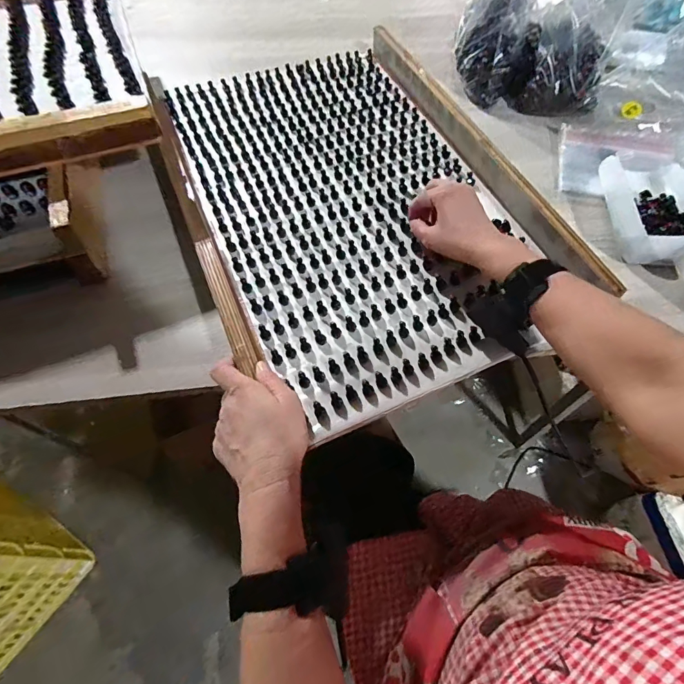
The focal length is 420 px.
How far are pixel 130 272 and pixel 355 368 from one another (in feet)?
0.951

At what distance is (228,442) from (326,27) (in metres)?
0.729

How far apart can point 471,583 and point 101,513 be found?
878 millimetres

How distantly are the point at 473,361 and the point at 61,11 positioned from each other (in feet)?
2.284

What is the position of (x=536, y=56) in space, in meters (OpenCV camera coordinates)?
(0.294, -0.426, 0.608)

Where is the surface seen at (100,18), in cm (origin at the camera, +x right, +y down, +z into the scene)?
(-30.6, -41.7, 59.0)

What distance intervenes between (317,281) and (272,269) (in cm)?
5.4

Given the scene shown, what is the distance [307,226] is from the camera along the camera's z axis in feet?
1.747

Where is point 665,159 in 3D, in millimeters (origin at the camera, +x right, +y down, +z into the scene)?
(457, -257, 552)

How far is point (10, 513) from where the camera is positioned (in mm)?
965

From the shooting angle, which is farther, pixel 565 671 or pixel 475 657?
pixel 475 657

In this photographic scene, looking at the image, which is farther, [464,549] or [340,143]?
[340,143]

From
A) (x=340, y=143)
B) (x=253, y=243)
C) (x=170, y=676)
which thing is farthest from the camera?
(x=170, y=676)

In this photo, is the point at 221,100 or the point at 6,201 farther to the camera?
the point at 221,100

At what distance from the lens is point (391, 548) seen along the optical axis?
1.626 ft

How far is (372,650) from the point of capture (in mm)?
439

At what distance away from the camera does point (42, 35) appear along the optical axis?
573 millimetres

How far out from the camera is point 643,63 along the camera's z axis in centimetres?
63.2

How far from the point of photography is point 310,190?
0.561 meters

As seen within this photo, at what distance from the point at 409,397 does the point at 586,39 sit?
0.613 m

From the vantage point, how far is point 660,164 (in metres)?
0.556

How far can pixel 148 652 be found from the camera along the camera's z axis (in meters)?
0.907

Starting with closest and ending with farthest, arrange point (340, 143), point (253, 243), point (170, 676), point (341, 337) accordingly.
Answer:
point (341, 337) → point (253, 243) → point (340, 143) → point (170, 676)
